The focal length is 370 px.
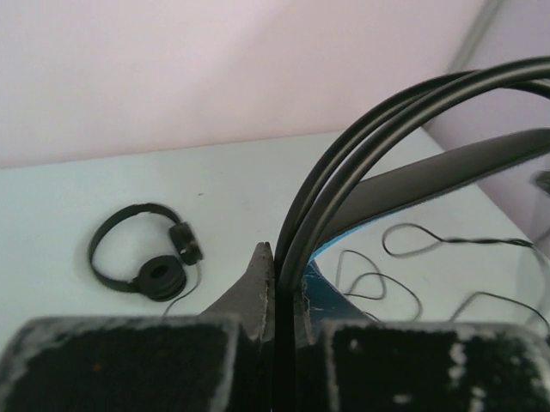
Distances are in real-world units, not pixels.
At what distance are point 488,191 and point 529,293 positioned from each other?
0.30 meters

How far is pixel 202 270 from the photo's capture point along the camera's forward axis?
0.60 meters

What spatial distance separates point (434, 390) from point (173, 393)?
0.071 ft

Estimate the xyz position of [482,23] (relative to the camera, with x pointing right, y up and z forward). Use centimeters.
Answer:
(48.7, 42.8, 83.6)

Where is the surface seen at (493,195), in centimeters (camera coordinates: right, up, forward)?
(54.9, 2.7, 89.7)

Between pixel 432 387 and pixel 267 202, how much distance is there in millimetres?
694

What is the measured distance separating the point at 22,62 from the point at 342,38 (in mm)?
556

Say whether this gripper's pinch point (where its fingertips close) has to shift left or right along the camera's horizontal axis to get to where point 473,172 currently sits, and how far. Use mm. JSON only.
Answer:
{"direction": "right", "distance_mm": 58}

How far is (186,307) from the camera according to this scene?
544mm

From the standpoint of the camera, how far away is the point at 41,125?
643 millimetres

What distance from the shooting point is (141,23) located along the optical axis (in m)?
0.58

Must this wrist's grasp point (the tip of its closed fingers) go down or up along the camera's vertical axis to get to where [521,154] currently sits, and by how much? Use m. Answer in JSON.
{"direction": "up", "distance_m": 0.034}

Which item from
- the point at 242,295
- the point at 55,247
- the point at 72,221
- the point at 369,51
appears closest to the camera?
the point at 242,295

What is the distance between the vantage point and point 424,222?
76.4cm

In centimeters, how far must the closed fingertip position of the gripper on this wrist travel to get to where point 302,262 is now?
5.0

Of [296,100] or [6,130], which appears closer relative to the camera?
[6,130]

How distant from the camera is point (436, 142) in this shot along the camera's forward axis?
0.98 metres

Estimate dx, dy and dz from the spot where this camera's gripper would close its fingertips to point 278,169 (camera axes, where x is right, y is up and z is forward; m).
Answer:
(0.003, 0.096, 0.645)

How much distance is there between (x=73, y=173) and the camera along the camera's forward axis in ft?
2.26

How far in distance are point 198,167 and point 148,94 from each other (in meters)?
0.17

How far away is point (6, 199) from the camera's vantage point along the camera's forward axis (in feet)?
2.06

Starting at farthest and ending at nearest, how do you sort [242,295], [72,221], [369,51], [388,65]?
[388,65] → [369,51] → [72,221] → [242,295]

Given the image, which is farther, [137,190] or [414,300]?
[137,190]

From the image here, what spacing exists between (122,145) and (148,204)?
0.555ft

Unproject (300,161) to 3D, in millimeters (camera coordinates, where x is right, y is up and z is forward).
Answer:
(58, 99, 825)

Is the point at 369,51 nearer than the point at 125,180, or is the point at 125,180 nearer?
the point at 125,180

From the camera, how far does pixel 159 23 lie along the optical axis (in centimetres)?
59.1
